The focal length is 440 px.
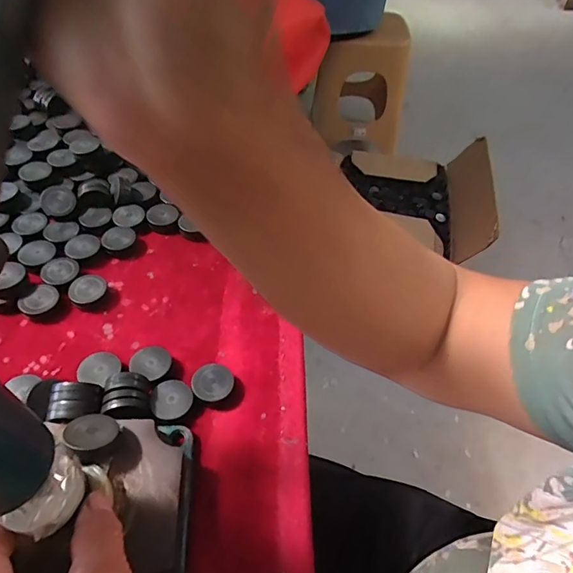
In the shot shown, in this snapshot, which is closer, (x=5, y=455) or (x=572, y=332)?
(x=5, y=455)

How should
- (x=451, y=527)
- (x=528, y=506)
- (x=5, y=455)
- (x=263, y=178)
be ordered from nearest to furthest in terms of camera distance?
(x=263, y=178) < (x=5, y=455) < (x=528, y=506) < (x=451, y=527)

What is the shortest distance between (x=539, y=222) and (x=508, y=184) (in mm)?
185

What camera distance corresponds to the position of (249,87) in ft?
0.395

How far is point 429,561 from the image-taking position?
415 mm

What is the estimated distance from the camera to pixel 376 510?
0.470 metres

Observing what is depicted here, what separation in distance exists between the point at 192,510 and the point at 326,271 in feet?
0.663

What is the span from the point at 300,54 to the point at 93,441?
2.126 ft

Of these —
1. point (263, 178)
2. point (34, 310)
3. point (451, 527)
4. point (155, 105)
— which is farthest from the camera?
point (451, 527)

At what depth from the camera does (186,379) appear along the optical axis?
355 mm

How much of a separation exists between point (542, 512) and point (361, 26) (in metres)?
1.575

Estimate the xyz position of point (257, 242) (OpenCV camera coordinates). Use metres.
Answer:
(-0.012, -0.019, 0.186)

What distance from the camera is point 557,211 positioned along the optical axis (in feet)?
4.928

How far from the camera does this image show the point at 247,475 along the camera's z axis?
321 mm

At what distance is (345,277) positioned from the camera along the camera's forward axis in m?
0.213

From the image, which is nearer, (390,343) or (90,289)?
(390,343)

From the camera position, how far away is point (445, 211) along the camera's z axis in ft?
4.180

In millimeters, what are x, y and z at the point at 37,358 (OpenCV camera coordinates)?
(-210, 60, 370)

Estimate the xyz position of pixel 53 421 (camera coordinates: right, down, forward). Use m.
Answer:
(-0.160, 0.093, 0.302)

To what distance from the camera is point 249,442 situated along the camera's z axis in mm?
335

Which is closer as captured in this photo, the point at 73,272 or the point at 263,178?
the point at 263,178

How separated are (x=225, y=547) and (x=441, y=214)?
3.739ft

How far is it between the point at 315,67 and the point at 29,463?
2.290 ft
